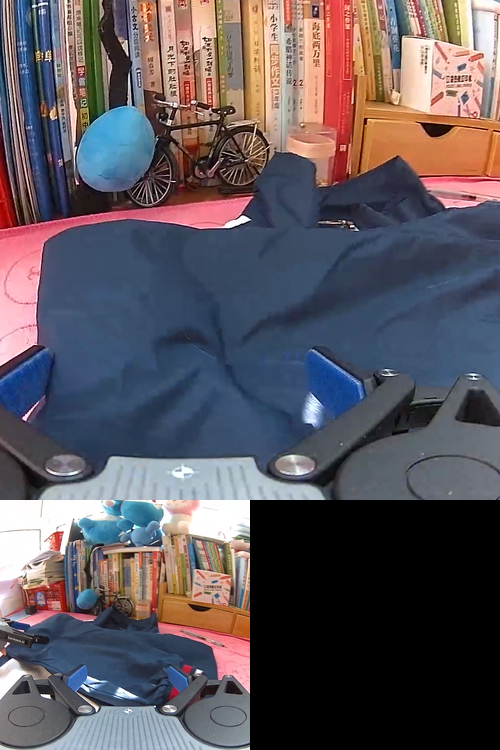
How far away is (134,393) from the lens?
0.439 ft

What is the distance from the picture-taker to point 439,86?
416 mm

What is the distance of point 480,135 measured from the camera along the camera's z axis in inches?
18.68

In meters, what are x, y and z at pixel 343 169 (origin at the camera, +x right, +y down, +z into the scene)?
(0.110, -0.092, 0.438)

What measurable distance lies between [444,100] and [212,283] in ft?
1.33

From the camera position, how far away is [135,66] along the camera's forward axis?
33.0cm

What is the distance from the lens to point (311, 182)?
0.973 feet

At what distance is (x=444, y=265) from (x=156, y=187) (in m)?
0.27

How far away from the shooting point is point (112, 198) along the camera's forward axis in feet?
1.17

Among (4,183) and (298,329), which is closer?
(298,329)

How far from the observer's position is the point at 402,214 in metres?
0.34

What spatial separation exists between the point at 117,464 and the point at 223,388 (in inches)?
3.66

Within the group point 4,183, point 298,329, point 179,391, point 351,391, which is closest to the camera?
point 351,391

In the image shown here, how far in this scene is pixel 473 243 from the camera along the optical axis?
0.27m

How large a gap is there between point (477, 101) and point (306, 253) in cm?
40.8

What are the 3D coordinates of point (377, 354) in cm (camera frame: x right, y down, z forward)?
(6.5, 5.1, 18.5)

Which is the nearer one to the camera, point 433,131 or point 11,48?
point 11,48

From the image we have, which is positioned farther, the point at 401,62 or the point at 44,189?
the point at 401,62

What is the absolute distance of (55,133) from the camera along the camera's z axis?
0.30 m

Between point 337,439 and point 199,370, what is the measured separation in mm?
91

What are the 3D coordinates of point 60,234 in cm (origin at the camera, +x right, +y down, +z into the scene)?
(-12.4, -1.1, 23.7)

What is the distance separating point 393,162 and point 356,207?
67 mm

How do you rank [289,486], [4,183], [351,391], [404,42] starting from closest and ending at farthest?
[289,486] < [351,391] < [4,183] < [404,42]
